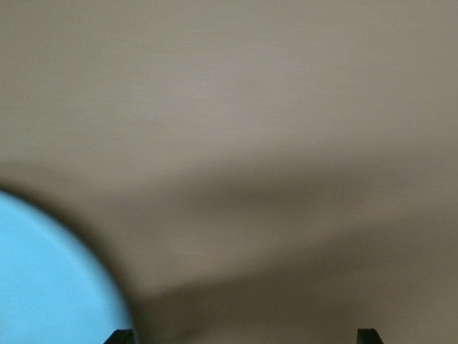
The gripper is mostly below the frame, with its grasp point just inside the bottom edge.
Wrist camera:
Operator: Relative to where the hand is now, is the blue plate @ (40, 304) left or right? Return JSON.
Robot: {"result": "left"}
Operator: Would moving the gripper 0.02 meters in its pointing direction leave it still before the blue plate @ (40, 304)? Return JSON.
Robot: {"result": true}
